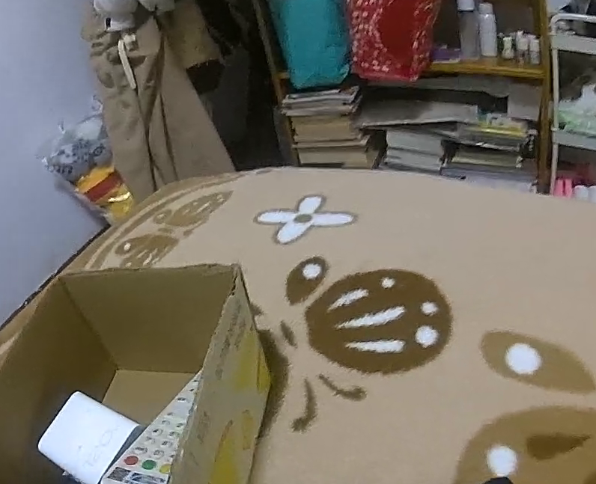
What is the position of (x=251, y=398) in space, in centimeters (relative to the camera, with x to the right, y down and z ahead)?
(-2.9, 9.9, 28.3)

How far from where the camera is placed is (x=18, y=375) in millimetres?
247

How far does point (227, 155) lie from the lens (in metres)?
1.250

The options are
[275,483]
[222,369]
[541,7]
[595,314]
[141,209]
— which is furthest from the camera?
[541,7]

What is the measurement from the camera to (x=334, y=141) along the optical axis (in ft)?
3.959

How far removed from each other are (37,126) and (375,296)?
1.188m

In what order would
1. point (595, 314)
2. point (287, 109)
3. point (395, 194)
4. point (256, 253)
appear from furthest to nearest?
point (287, 109) → point (395, 194) → point (256, 253) → point (595, 314)

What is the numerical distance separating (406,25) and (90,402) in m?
0.935

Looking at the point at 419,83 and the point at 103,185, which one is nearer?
the point at 419,83

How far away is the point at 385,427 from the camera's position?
27.8 centimetres

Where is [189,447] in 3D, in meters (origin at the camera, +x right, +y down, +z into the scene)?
(-0.047, 0.087, 0.179)

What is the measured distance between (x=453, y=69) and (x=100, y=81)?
885 mm

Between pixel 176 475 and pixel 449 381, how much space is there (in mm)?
204

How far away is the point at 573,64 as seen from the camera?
954 millimetres

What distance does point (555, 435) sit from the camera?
0.802 feet

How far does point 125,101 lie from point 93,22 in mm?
248

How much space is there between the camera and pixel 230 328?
9.79 inches

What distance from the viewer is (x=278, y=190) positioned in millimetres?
581

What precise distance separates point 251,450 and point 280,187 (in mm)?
376

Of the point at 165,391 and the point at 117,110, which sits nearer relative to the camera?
the point at 165,391

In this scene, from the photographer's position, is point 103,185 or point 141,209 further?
point 103,185

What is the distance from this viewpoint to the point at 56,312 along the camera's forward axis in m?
0.292

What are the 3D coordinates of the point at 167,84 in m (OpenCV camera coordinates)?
(-0.330, -0.426, 1.138)
